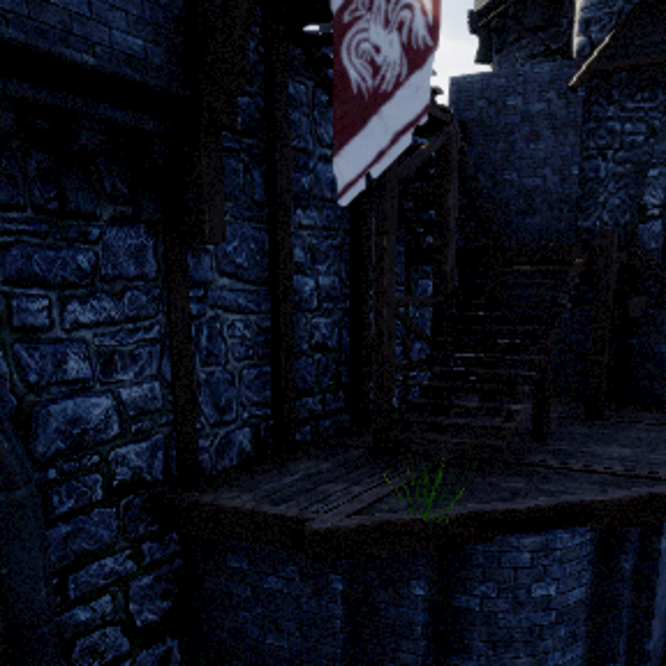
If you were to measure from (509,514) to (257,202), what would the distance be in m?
5.48

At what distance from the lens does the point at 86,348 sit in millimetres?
8044

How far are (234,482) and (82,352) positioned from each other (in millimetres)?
2612

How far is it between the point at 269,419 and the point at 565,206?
9187mm

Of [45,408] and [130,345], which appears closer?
[45,408]

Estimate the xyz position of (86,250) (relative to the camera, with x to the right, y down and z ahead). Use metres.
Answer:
(-2.57, -0.76, 8.10)

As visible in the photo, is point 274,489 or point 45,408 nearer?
point 45,408

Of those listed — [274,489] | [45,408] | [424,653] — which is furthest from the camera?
[274,489]

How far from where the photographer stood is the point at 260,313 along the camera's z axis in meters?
10.8

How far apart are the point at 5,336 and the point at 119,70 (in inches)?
109

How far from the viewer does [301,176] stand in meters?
11.7

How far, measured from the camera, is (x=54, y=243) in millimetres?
7739

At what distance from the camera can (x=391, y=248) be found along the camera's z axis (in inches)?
403

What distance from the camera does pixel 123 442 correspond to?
8455 millimetres

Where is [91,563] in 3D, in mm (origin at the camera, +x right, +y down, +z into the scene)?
(-2707, 2606, 7967)

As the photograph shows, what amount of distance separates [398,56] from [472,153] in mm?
10780

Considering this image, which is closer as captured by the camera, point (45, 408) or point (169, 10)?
point (45, 408)

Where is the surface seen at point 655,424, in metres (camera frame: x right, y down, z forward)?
(5.89, 1.75, 13.33)

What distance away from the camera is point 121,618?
8.33m

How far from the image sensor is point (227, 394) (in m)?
10.1

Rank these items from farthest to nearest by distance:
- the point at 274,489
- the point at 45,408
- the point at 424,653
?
the point at 274,489 > the point at 424,653 > the point at 45,408

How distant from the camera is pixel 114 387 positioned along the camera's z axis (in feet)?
27.4

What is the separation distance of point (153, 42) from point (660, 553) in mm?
8638
